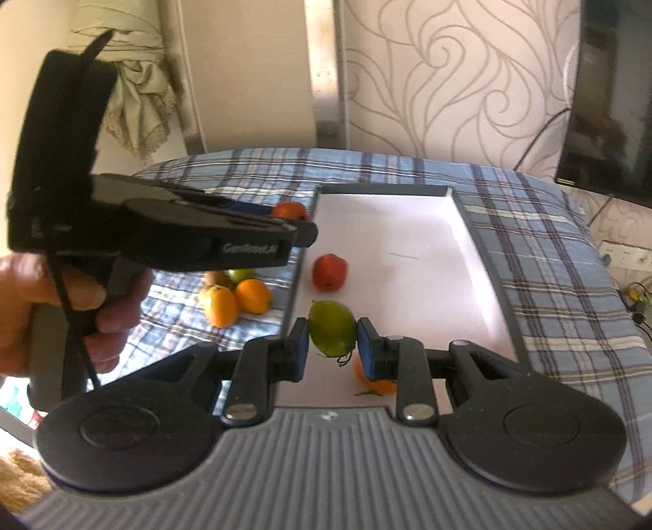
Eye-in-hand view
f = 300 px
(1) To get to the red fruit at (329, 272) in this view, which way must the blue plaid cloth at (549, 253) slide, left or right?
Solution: left
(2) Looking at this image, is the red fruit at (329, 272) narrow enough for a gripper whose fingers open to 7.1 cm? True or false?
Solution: true
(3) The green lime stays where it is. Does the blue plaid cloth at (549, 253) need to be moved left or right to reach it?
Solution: left
